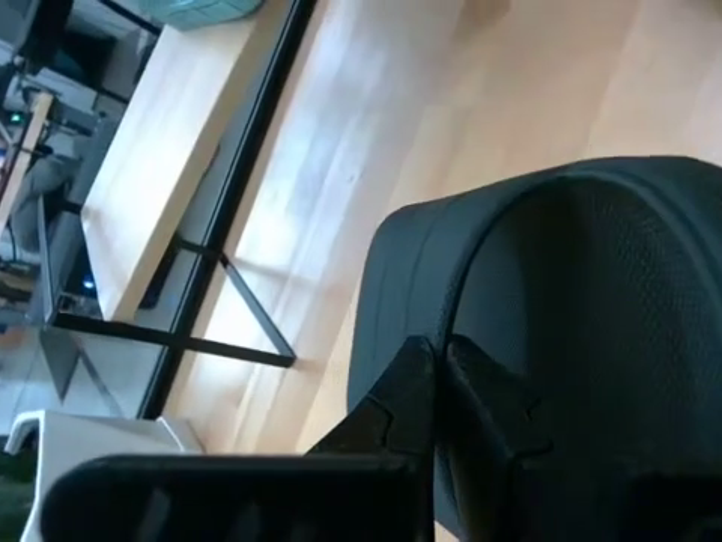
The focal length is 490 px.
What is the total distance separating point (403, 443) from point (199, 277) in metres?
0.53

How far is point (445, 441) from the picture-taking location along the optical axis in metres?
0.08

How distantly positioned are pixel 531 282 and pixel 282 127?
45.8 centimetres

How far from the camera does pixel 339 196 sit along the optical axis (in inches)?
16.45

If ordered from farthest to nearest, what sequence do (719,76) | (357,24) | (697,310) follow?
1. (357,24)
2. (719,76)
3. (697,310)

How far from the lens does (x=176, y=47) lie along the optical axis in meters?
0.38

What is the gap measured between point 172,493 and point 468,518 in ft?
0.16

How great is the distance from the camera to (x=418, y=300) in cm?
11.3

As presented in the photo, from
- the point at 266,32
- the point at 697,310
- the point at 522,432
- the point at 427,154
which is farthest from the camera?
the point at 427,154

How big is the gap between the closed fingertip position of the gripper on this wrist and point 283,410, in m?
0.30

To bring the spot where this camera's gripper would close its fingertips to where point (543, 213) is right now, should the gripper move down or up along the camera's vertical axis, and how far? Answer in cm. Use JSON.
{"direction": "up", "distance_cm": 3.4}

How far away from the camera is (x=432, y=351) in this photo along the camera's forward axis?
0.10m

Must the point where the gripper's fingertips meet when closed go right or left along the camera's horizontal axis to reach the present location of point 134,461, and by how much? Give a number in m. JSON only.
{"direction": "left", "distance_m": 0.030}

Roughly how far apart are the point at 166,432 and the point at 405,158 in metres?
0.33

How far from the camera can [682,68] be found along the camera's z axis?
242 mm

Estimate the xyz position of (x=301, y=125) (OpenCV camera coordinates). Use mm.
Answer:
(-60, -148, 502)

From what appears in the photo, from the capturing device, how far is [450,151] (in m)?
0.34

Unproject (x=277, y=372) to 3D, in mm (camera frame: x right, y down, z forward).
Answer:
(-69, 84, 406)

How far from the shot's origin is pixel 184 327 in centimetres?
54.9

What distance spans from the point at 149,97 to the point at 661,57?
35.1cm

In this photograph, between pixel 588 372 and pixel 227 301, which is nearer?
pixel 588 372

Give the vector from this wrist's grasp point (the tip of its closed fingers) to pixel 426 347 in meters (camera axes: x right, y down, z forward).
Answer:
(-0.001, -0.005, -0.013)

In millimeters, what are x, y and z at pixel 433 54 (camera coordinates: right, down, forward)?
(58, -172, 386)

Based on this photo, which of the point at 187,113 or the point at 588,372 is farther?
the point at 187,113

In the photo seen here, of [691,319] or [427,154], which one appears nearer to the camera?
[691,319]

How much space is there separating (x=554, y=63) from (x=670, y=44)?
2.61 inches

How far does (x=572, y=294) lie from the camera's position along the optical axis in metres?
0.11
